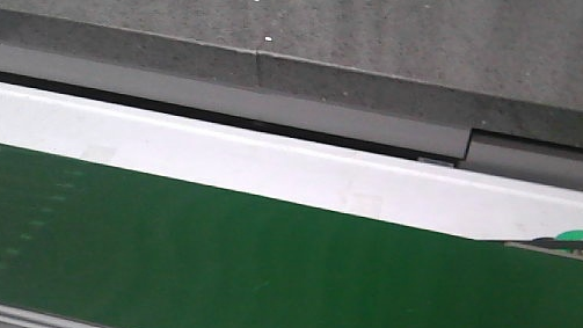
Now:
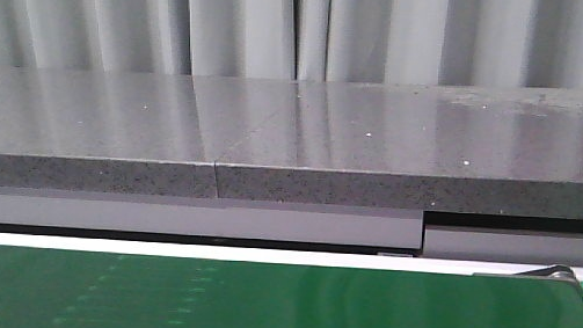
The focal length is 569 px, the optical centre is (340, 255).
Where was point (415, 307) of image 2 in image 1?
[443, 284]
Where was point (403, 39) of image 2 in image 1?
out of view
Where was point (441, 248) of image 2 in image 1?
[484, 161]
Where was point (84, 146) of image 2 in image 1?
[118, 8]
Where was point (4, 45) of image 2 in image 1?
out of view
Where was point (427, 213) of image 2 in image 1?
[475, 130]
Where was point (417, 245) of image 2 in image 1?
[461, 155]
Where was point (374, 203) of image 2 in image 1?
[422, 114]
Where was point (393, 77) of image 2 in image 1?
out of view
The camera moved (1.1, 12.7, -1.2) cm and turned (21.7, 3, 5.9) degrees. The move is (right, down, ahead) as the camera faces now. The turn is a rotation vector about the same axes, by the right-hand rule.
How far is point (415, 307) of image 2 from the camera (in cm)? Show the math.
Match in image 1: (443, 284)
Lens distortion: small
With the camera's turn undone = (443, 284) rotated by (-21.7, -3, -5.9) degrees = (435, 503)
Shift in y = 503 - 307 = 196 px
Pixels from centre = 503 - 255 = 248 px
Depth = (focal length * move down - pixels from centre * move ahead) / shift = (569 * 12.7 - 248 * (-1.2)) / 196 = (7226.3 - (-297.6)) / 196 = 7523.9 / 196 = 38.4 cm
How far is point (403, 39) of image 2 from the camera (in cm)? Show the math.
Match in image 1: out of view, so can't triangulate
Depth by eye ≈ 116.0 cm
